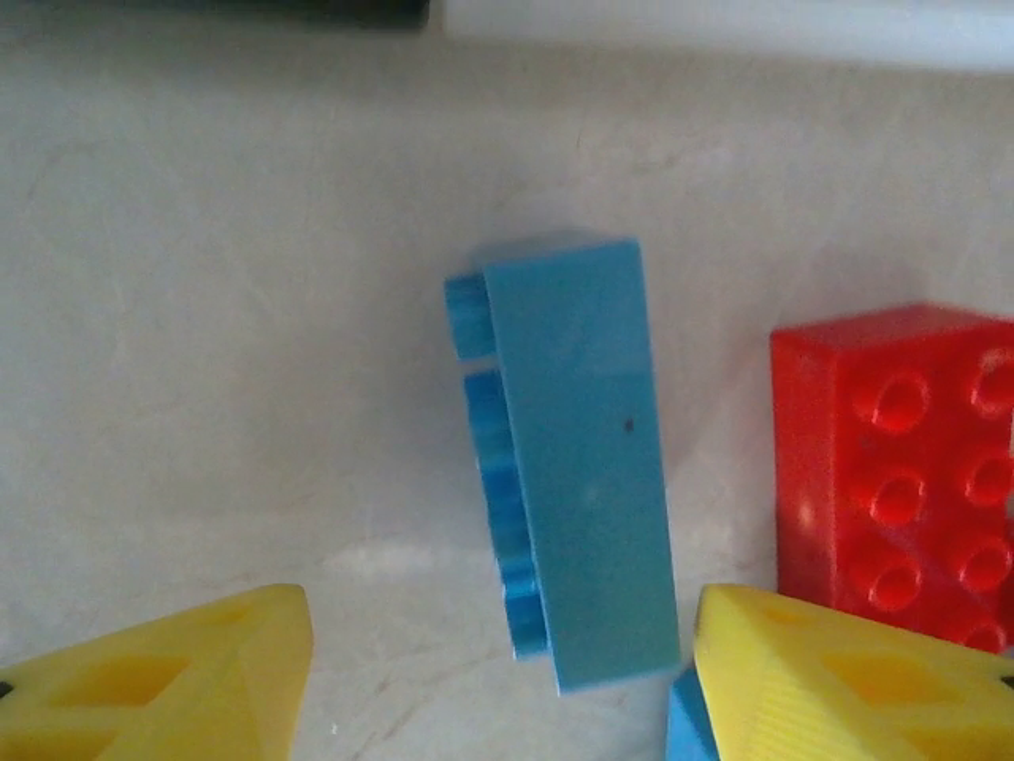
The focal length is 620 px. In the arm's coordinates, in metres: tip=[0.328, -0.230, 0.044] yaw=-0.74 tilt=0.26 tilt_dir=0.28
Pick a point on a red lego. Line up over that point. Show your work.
Red lego: at (903, 466)
Going straight down, the gripper lands at: (502, 615)
Offset right in the picture ≈ 0.065 m
Offset up in the picture ≈ 0.020 m
Picture right, in the arm's axes = (cos(yaw), sin(yaw)) = (cos(-0.74), sin(-0.74)) = (0.738, -0.674)
Picture up, in the arm's axes = (-sin(yaw), cos(yaw)) = (0.674, 0.738)
Move = offset right × picture right + offset up × picture up = 0.065 × (0.738, -0.674) + 0.020 × (0.674, 0.738) = (0.061, -0.029) m
Target = tip + move = (0.328, -0.230) + (0.061, -0.029) = (0.389, -0.259) m
Length of the move = √(0.061² + (-0.029)²) = 0.068 m
Lined up before the move (within 0.02 m)? 0.068 ≥ 0.02, so no
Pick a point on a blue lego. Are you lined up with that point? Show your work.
Blue lego: at (579, 478)
Going straight down, the gripper lands at: (502, 615)
Offset right in the picture ≈ 0.009 m
Offset up in the picture ≈ 0.024 m
Picture right, in the arm's axes = (cos(yaw), sin(yaw)) = (cos(-0.74), sin(-0.74)) = (0.738, -0.674)
Picture up, in the arm's axes = (-sin(yaw), cos(yaw)) = (0.674, 0.738)
Move = offset right × picture right + offset up × picture up = 0.009 × (0.738, -0.674) + 0.024 × (0.674, 0.738) = (0.023, 0.012) m
Target = tip + move = (0.328, -0.230) + (0.023, 0.012) = (0.351, -0.218) m
Length of the move = √(0.023² + 0.012²) = 0.026 m
Lined up (within 0.02 m)? 0.026 ≥ 0.02, so no
